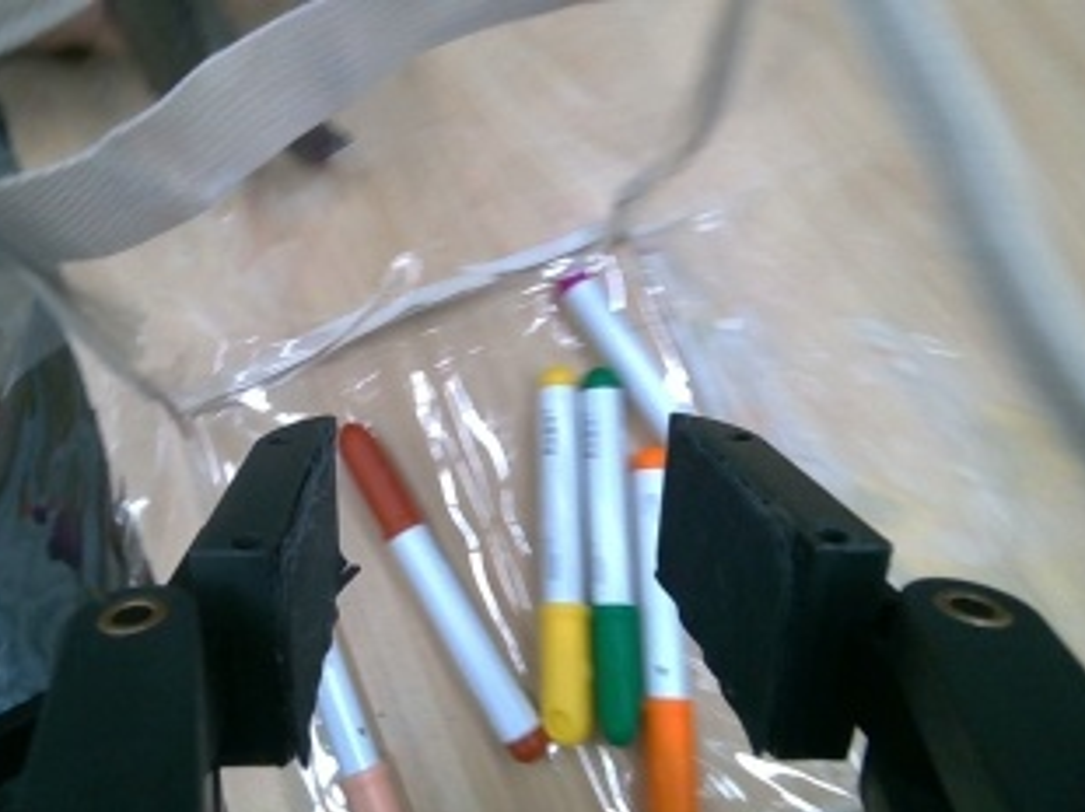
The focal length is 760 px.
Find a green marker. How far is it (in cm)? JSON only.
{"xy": [603, 446], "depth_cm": 28.1}
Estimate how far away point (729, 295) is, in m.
0.312
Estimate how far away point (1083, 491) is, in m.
0.286
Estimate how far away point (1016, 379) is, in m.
0.299
